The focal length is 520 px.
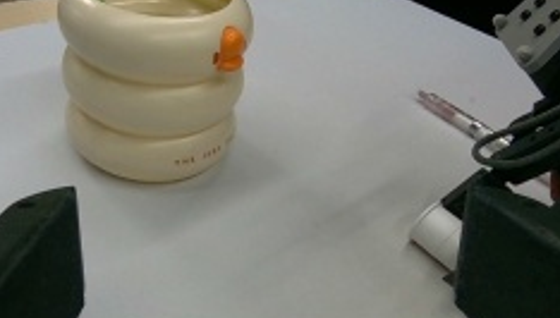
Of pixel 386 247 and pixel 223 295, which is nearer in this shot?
pixel 223 295

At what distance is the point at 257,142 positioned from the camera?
13.79 inches

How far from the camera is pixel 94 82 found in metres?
0.26

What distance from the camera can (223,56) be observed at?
25.5 centimetres

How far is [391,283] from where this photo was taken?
274 millimetres

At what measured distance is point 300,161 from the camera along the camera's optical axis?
0.34 meters

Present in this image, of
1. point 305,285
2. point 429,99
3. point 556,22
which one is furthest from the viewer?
point 429,99

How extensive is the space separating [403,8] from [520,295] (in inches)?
22.32

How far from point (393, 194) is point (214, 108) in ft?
0.43

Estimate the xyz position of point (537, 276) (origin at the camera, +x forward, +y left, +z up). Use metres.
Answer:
(0.080, -0.038, -0.018)

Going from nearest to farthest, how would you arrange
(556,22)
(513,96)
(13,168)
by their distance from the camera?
(556,22) < (13,168) < (513,96)

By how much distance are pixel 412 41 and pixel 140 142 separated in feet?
1.16

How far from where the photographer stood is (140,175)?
284mm

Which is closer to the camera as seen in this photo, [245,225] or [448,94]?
[245,225]

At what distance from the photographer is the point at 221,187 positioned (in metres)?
0.31

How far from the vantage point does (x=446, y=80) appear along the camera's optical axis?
1.581 feet

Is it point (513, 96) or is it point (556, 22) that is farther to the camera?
point (513, 96)

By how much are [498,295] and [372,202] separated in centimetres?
23.7

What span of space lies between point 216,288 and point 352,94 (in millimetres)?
234

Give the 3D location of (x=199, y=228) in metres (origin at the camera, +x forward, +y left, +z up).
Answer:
(0.276, 0.043, -0.037)

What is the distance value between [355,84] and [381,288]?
0.22 meters

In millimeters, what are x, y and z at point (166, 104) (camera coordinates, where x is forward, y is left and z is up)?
(259, 58, 28)

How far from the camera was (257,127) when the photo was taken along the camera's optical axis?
1.194 feet
